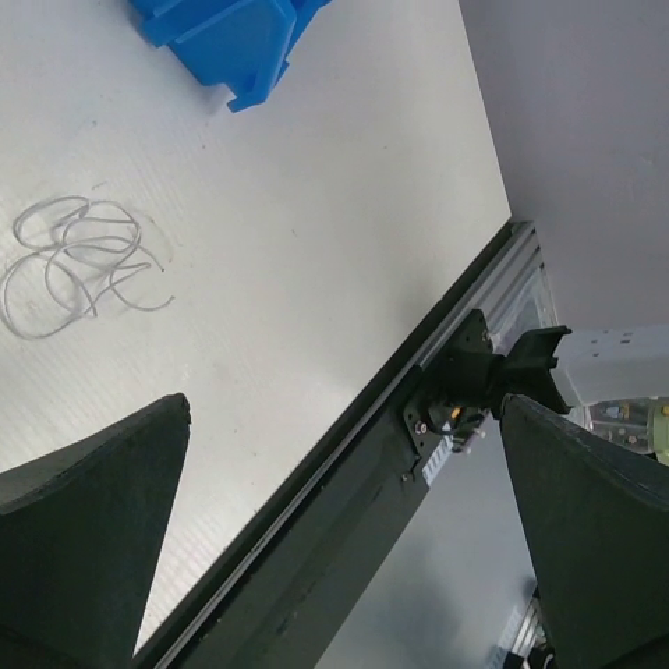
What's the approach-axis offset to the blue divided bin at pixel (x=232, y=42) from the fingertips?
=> 265 mm ahead.
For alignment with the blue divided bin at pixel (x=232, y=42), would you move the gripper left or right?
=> My answer: left.
